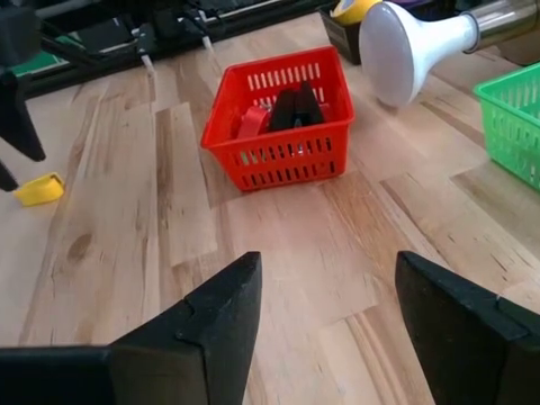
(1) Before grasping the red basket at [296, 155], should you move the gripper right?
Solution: no
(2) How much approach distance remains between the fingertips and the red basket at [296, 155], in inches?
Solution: 7.2
